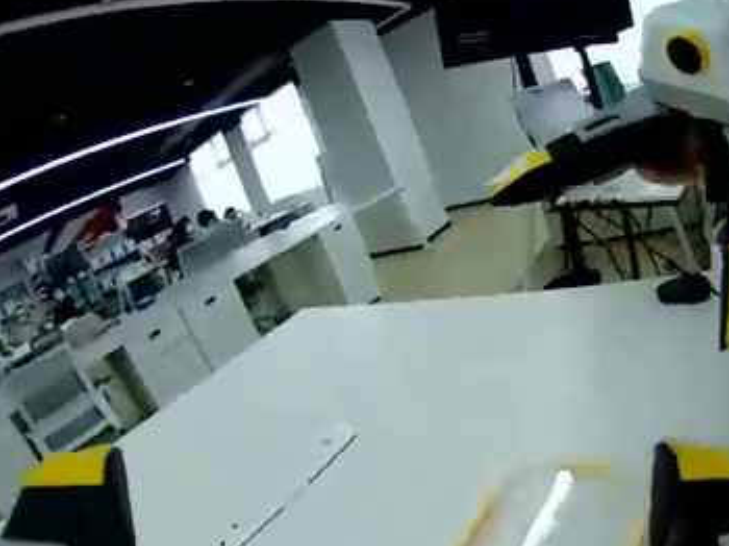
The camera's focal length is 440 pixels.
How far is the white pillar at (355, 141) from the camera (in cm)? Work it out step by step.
Actual span ≈ 104.2 cm
Edge pixels: (321, 155), (410, 120)
Span in the image = √((410 - 321)² + (155 - 120)²) = 96 px
Depth = focal length · actual span / span in the image = 440 · 104.2 / 96 = 477.6 cm
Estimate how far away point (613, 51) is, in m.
3.730
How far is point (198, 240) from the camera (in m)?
4.169
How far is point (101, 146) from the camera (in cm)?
440.8
